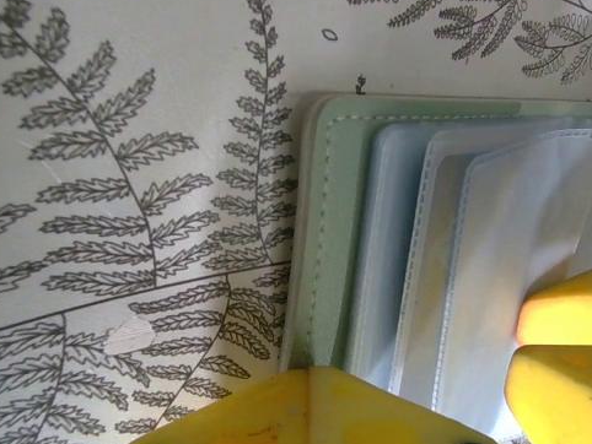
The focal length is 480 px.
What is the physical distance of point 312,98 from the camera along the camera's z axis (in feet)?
0.260

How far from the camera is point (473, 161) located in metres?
0.101

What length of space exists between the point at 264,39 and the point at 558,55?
0.084 metres

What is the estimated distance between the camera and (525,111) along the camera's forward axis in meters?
0.110

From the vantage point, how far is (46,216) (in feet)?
0.202

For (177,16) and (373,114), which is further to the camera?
(373,114)

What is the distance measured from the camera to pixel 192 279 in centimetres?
7.6

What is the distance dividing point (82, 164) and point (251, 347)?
0.145ft

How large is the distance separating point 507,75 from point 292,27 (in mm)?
59

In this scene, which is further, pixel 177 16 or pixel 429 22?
pixel 429 22

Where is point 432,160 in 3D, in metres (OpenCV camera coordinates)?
(0.027, -0.012, 0.094)

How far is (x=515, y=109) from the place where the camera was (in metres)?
0.108

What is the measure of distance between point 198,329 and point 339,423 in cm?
2.7

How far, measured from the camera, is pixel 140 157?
66 mm

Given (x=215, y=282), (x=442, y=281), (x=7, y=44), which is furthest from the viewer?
(x=442, y=281)

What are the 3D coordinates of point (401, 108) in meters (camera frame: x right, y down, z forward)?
(0.019, -0.021, 0.088)

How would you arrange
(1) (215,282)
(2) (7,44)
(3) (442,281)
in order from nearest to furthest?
(2) (7,44) → (1) (215,282) → (3) (442,281)

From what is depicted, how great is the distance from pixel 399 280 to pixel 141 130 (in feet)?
0.195

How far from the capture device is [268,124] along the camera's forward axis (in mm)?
76

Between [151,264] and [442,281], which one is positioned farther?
[442,281]

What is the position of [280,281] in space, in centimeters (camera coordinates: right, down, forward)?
(-0.3, 1.1, 8.7)

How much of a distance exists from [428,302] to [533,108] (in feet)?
0.173

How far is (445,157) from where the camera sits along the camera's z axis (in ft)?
0.315
